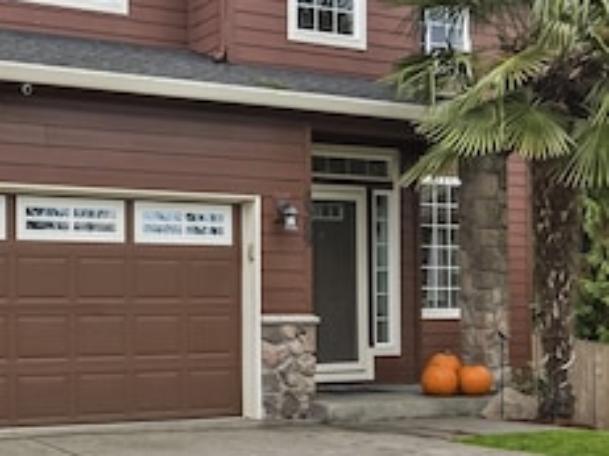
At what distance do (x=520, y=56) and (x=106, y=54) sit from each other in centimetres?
392

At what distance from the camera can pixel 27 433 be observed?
9.95 metres

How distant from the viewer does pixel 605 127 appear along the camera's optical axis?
1075 centimetres

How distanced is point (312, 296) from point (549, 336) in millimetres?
2397

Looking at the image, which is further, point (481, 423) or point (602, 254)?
point (602, 254)

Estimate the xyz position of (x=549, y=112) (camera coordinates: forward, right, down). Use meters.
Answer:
(11.19, 2.24, -1.10)

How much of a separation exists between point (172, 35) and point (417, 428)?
4.80m

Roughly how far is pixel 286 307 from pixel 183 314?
1105mm

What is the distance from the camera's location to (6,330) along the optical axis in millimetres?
10016

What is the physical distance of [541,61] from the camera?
36.0ft

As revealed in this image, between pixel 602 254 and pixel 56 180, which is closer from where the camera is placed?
pixel 56 180

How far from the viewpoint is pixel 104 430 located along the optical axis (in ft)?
33.8

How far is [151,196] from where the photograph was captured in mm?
10819

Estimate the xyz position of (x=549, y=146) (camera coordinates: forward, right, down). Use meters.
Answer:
(10.75, 2.14, -0.75)

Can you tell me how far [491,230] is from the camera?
12.5 m

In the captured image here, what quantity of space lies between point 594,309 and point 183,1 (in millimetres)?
7987

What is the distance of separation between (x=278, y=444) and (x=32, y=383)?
2.21m

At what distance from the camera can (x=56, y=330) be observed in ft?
33.9

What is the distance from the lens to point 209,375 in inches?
445

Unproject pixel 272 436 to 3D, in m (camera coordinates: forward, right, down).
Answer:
(10.42, -0.30, 1.81)
